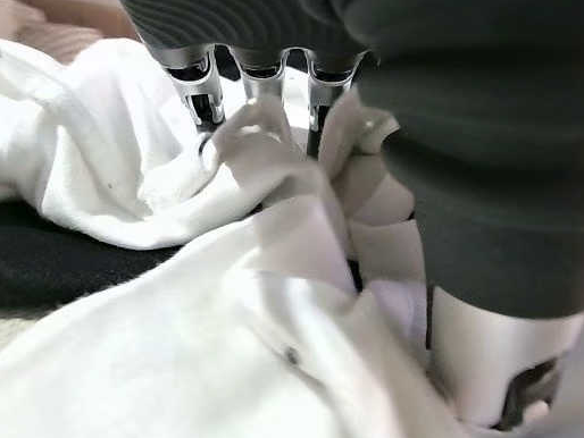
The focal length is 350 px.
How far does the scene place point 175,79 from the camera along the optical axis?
0.130 metres

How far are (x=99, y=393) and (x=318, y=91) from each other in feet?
0.395

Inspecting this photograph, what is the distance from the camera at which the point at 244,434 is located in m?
0.080

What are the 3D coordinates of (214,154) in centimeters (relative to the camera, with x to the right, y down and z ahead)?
(-2.5, -2.1, 11.5)

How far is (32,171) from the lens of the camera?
99mm

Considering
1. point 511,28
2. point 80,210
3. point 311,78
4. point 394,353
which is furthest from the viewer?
point 311,78

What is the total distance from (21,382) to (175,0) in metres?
0.094

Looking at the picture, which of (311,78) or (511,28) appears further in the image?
(311,78)

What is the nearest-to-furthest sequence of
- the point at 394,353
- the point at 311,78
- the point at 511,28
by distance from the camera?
the point at 511,28 < the point at 394,353 < the point at 311,78

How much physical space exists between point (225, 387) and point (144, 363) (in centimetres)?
2.2

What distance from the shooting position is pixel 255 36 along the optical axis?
0.092m

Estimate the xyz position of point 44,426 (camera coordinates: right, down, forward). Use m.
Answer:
(-0.053, 0.045, 0.073)

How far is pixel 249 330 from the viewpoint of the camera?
0.275ft

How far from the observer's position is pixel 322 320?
0.072 m

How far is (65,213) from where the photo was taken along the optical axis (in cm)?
9.4

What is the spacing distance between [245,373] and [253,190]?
0.158 ft

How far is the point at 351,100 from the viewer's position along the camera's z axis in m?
0.136

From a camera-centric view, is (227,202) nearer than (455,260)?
No

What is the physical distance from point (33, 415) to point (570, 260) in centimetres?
10.6

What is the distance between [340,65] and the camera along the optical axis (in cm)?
12.3

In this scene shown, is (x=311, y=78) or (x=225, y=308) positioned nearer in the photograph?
(x=225, y=308)

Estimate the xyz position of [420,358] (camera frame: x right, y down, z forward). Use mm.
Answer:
(28, 30, 75)
